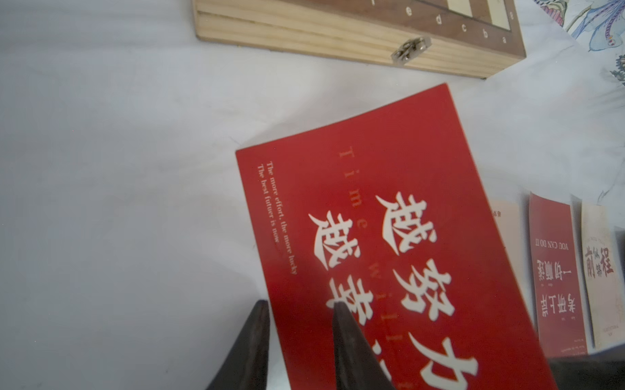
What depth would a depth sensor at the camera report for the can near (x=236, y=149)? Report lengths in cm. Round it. I can't spot any can.
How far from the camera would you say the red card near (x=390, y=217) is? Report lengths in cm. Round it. 9 centimeters
